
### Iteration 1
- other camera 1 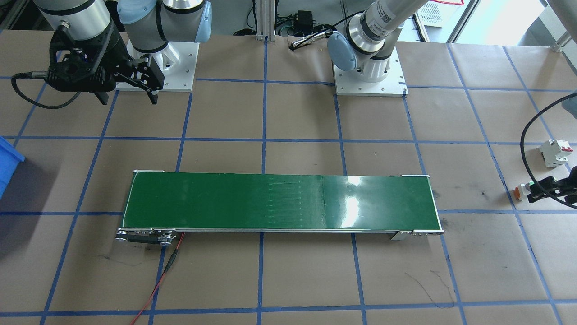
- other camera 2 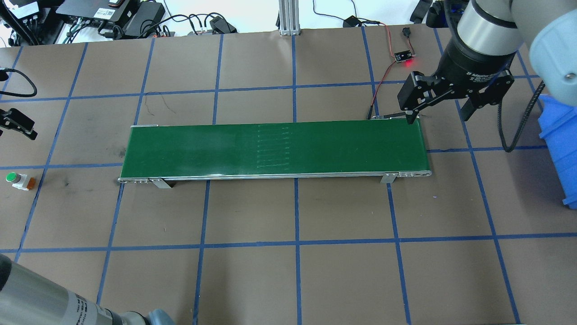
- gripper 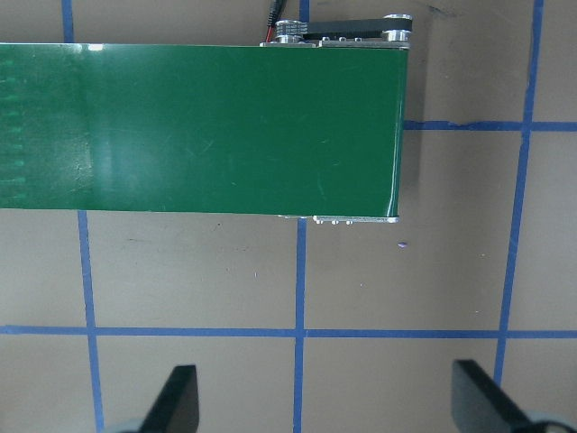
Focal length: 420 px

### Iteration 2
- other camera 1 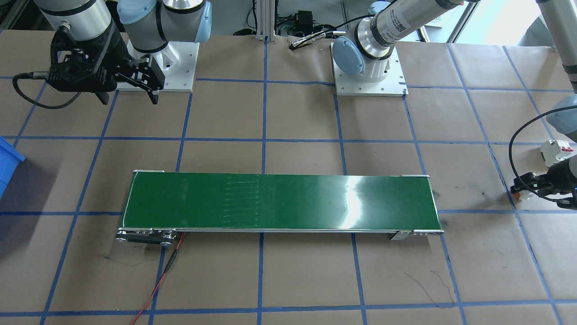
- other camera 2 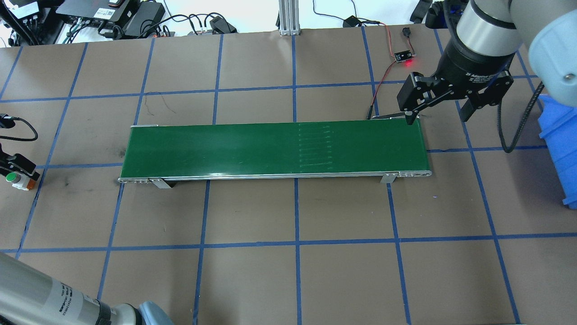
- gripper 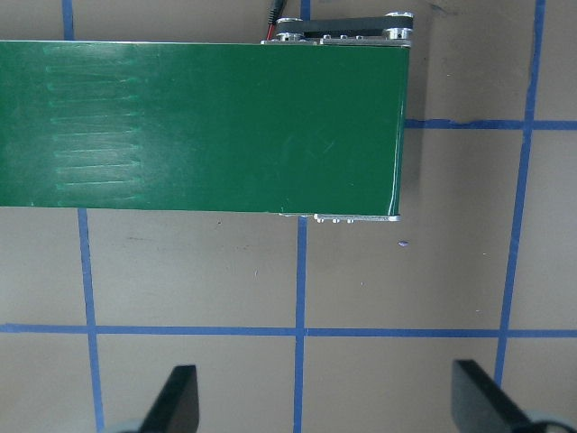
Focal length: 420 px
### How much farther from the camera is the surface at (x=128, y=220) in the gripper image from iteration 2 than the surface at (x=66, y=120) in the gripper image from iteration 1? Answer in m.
0.089 metres

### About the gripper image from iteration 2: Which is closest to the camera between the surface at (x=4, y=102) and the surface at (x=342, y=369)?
the surface at (x=4, y=102)

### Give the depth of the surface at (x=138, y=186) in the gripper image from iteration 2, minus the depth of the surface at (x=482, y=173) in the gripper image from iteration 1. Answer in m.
-0.071 metres

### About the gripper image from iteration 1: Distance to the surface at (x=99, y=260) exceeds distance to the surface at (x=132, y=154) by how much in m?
around 0.094 metres

